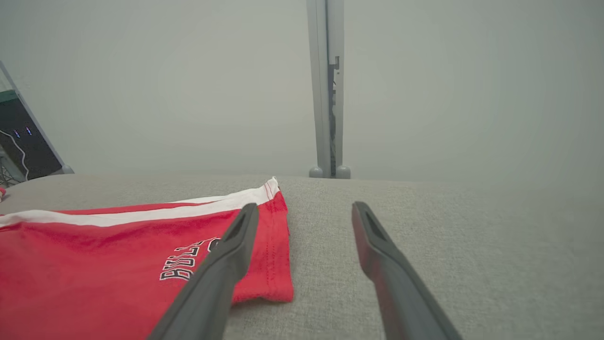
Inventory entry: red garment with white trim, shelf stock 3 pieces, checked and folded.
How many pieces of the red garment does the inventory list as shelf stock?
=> The inventory lists 3 pieces in shelf stock.
Which is further into the scene, the pale upright post at <328, 85> or the point at <144, 90>?
=> The point at <144, 90>.
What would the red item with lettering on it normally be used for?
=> It is a piece of sports clothing, meant to be worn.
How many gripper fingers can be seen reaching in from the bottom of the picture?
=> Two fingers
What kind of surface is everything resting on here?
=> A grey, speckled, fabric-like surface
